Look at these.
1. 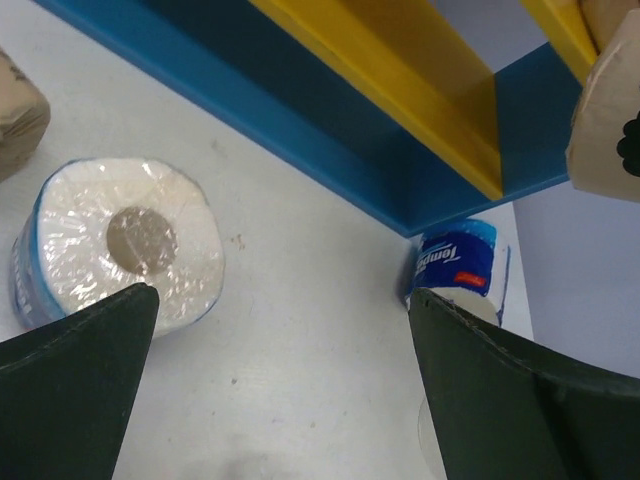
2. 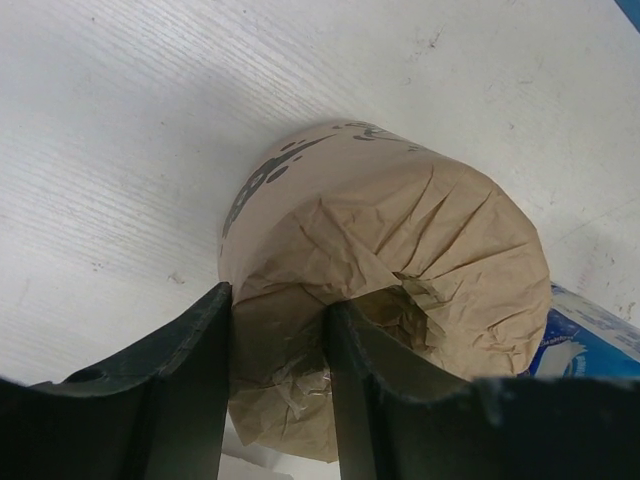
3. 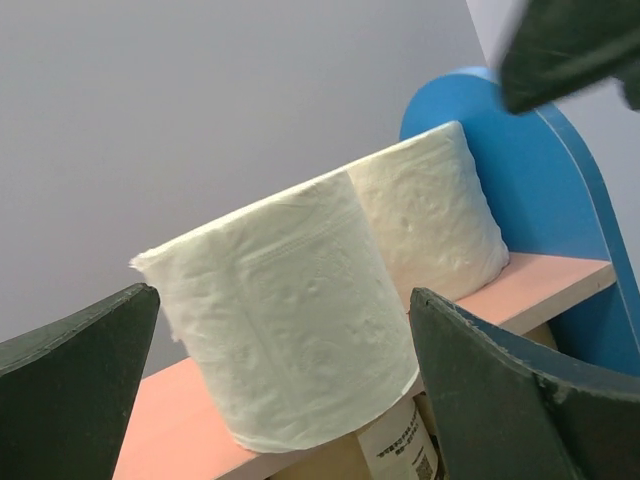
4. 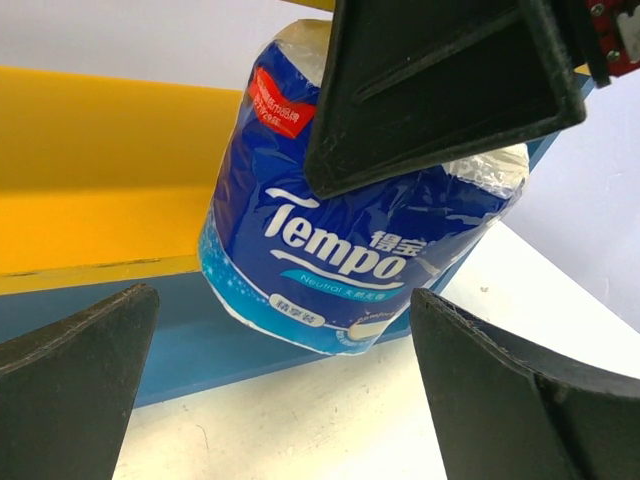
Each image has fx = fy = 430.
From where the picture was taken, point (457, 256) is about 6.3 inches away.
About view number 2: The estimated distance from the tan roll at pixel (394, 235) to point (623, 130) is 8.9 inches.
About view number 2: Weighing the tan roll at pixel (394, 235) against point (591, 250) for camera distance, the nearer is the tan roll at pixel (394, 235).
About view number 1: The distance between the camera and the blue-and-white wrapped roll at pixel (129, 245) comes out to 8.9 inches.
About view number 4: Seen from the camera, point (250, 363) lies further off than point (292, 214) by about 7.3 inches.
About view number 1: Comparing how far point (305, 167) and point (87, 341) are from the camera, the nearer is point (87, 341).
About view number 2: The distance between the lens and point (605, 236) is 11.5 inches.
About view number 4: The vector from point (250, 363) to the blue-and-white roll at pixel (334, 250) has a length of 8.5 inches.
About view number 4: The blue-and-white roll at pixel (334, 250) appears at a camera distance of 6.0 inches.
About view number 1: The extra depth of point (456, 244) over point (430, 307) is 15.3 inches.
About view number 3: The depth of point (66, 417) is 3.5 inches.
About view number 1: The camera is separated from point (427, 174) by 23.6 inches.
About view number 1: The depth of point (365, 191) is 21.6 inches.
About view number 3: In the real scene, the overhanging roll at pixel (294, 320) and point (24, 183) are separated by 18.6 inches, point to point.
